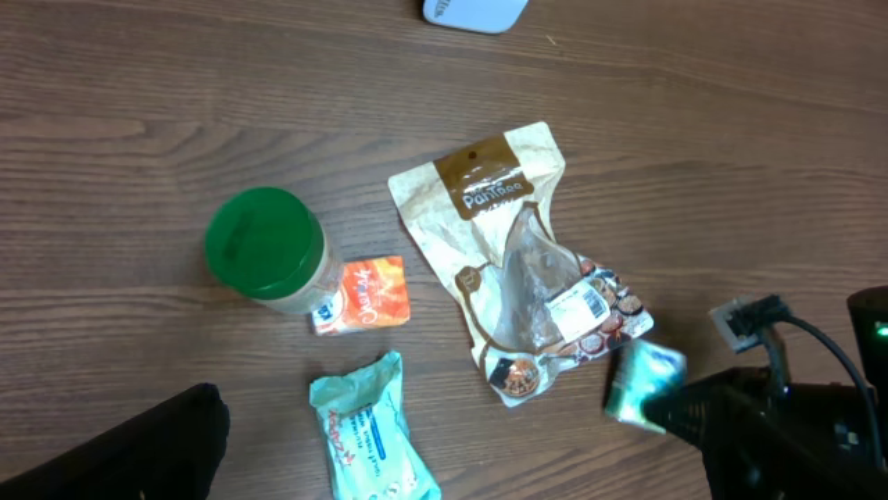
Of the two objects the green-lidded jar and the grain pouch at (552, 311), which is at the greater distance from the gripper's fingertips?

The grain pouch

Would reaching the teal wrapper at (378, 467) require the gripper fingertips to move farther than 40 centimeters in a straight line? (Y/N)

N

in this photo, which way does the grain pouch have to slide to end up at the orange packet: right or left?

Left

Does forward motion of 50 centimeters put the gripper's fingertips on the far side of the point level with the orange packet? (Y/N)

Y

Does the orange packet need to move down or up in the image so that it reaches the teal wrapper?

Down

